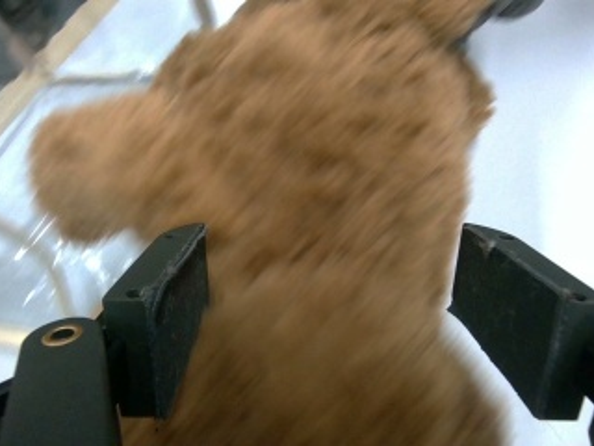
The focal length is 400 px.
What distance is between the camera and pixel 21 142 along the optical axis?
348mm

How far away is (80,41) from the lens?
42.3cm

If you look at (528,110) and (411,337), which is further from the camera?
(528,110)

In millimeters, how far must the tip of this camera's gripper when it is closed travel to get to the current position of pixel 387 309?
23

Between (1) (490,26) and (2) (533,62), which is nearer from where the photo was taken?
(2) (533,62)

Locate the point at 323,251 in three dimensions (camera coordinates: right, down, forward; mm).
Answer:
(7, 8, 111)

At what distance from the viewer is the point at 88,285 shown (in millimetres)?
253

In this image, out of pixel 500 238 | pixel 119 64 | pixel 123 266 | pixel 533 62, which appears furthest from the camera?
pixel 119 64

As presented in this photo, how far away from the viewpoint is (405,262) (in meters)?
0.108

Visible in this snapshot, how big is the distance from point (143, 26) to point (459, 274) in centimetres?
42.8

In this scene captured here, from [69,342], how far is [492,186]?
0.234m

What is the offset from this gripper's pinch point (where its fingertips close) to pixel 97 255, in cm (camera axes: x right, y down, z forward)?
(-14.1, 1.4, 15.1)

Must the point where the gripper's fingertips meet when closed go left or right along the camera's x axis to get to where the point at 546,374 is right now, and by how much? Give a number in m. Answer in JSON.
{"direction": "right", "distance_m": 0.034}

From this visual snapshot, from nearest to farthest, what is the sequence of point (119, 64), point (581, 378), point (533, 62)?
point (581, 378) < point (533, 62) < point (119, 64)

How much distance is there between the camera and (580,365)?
0.225 ft

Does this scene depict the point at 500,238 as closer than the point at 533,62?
Yes

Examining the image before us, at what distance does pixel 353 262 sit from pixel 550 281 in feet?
0.156

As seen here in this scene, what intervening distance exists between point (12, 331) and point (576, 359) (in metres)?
0.286

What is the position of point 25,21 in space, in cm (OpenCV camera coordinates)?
(-24.0, -17.8, 35.3)

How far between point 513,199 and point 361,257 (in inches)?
6.39

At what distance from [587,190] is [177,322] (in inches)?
9.37

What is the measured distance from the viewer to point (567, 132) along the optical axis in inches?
9.73

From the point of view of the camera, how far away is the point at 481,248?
0.091 m

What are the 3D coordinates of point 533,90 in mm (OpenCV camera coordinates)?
(161, -90, 272)

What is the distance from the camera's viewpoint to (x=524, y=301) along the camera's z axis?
0.077 meters

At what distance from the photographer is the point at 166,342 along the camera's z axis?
0.074 metres

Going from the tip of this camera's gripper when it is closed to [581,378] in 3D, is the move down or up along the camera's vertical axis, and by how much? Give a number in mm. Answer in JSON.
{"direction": "down", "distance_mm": 19}
